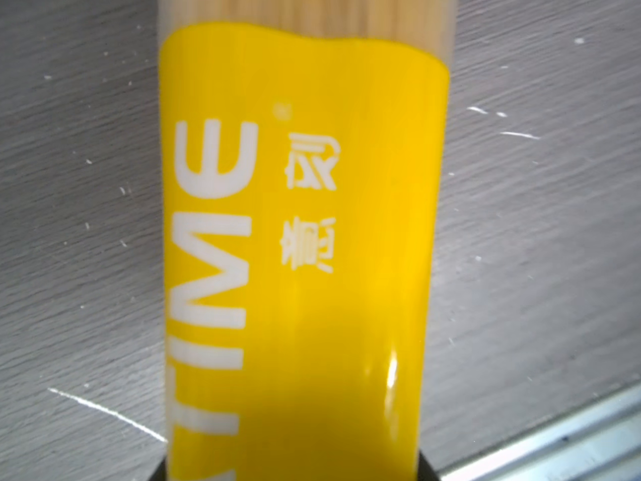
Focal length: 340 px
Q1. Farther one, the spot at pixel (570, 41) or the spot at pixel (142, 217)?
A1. the spot at pixel (570, 41)

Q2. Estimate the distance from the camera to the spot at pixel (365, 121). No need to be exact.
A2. approx. 0.06 m

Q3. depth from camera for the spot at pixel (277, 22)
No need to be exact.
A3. approx. 0.06 m

